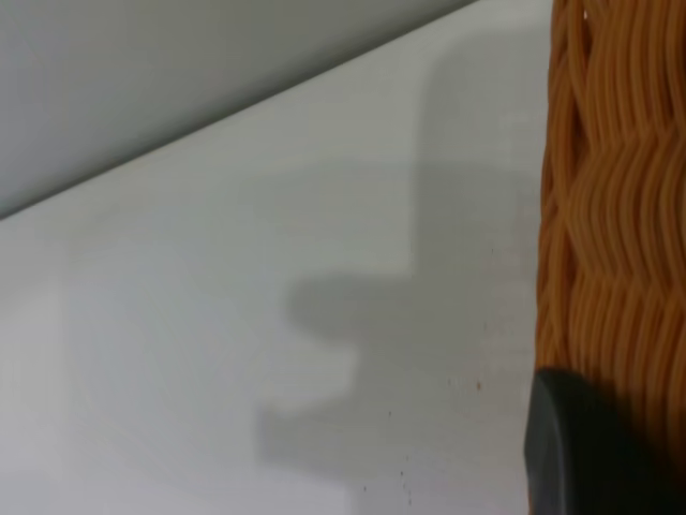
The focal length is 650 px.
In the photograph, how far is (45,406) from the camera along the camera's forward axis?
34.5 cm

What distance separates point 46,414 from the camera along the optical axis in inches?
13.55

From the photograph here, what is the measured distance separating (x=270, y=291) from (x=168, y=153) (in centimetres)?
9.7

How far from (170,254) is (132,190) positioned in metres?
0.043

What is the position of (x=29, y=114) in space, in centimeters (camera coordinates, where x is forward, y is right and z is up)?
(32.2, -15.6, 7.3)

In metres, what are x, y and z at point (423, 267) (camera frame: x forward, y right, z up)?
(0.343, 0.039, -0.001)

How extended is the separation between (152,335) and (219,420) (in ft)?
0.187

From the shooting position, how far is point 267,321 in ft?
1.129

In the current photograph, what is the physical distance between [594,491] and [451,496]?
0.251 m

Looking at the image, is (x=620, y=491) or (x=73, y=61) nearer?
(x=620, y=491)

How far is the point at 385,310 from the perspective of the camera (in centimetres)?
34.1

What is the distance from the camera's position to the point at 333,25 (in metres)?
0.353

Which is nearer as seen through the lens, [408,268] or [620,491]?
[620,491]

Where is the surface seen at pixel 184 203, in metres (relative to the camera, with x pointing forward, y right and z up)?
(0.360, -0.090, 0.034)

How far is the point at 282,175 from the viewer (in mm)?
358

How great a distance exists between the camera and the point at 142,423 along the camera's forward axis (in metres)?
0.340

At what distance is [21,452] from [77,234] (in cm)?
11.7

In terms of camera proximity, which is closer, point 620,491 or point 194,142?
point 620,491

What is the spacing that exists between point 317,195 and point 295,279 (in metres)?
0.047

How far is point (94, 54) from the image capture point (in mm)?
305

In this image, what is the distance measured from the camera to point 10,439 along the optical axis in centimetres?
34.3
